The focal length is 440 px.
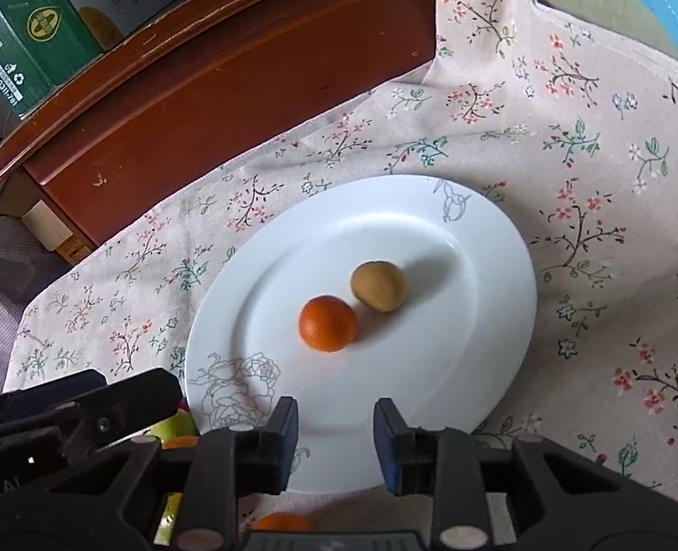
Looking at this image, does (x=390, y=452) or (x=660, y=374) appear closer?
(x=390, y=452)

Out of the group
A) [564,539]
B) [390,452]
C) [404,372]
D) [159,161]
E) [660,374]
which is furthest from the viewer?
[159,161]

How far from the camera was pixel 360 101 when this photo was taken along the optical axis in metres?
0.391

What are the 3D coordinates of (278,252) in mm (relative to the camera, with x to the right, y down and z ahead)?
(-41, -16, 304)

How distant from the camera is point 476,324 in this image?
0.689 feet

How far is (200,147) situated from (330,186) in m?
0.146

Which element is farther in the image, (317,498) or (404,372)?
(404,372)

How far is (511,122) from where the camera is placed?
0.307 m

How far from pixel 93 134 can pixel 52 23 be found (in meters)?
0.117

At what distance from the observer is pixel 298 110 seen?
0.393 meters

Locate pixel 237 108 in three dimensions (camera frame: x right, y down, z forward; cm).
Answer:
(-9.1, -15.1, 37.8)

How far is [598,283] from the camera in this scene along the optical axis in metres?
0.201

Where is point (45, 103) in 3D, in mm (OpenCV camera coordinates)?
(-254, -155, 310)

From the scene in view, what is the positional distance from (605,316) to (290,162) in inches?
11.23

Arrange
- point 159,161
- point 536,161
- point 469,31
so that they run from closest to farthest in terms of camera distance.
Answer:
point 536,161 → point 469,31 → point 159,161

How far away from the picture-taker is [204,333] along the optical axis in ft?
0.906

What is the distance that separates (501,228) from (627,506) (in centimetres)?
19.2

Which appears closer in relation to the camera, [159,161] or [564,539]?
[564,539]

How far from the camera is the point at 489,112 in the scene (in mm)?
324

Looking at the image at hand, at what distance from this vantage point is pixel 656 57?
0.527ft

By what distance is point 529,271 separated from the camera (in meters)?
0.207

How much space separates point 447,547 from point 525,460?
0.101 ft

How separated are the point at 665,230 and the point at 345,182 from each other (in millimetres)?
223
